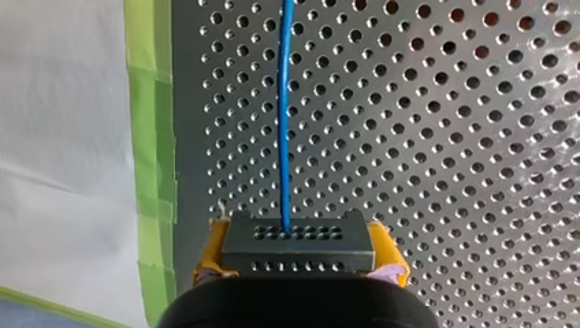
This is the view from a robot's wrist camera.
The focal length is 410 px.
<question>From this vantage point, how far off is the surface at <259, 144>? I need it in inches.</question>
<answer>about 13.3 in</answer>
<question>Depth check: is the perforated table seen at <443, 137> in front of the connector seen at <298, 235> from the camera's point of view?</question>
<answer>no</answer>
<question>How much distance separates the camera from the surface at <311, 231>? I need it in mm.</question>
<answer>about 113 mm</answer>
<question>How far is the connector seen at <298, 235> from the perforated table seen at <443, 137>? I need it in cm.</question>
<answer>about 21.9 cm</answer>
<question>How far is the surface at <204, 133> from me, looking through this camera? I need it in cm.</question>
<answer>about 34.8 cm</answer>
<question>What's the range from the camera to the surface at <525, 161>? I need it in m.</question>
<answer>about 0.293 m</answer>
